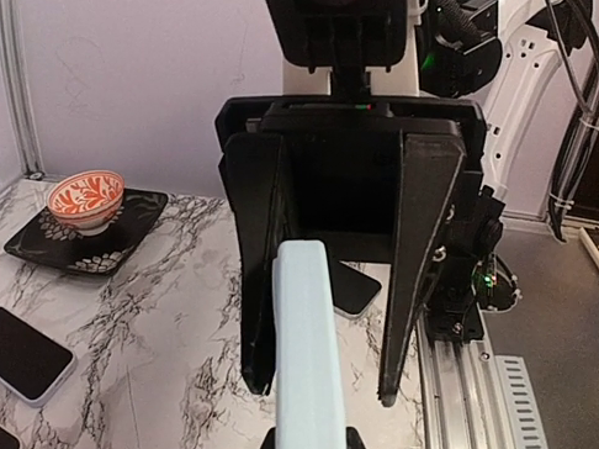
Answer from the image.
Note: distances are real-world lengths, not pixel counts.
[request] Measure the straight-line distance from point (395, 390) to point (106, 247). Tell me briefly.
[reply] distance from point (395, 390) to point (106, 247) is roughly 0.498m
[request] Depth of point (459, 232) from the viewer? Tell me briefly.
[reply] The estimated depth of point (459, 232) from the camera is 0.414m.
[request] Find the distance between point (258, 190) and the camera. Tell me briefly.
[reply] The camera sees point (258, 190) at a depth of 0.128m.
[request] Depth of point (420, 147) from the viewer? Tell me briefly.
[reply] The range from the camera to point (420, 147) is 0.127m.
